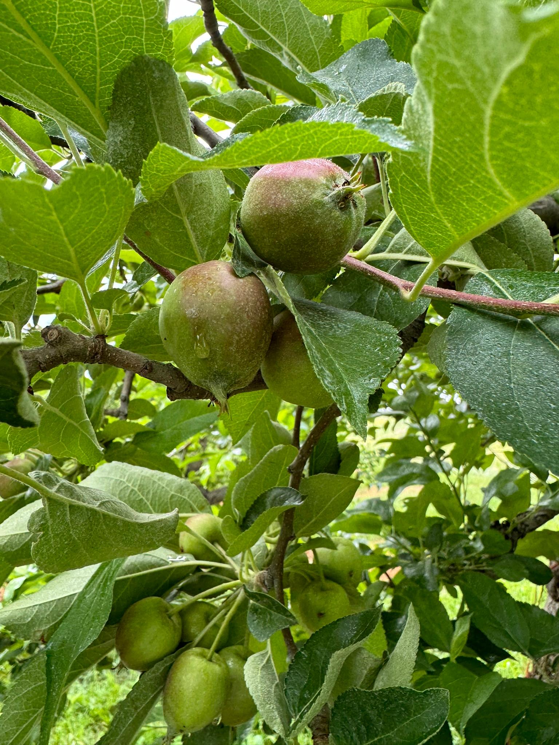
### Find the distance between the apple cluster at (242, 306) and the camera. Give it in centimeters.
~24.1 cm

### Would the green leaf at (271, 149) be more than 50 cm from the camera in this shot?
No

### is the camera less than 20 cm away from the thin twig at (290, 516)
No

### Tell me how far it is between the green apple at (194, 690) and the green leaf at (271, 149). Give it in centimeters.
~21.6 cm

